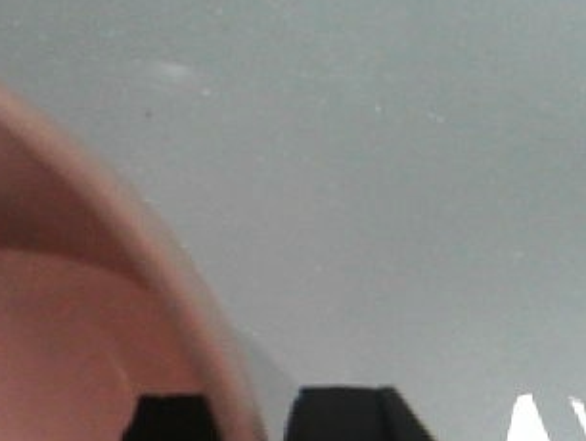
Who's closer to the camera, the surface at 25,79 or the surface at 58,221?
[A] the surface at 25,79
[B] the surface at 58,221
B
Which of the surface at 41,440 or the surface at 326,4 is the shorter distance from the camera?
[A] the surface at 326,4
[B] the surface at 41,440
B
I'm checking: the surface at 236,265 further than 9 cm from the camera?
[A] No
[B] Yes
B
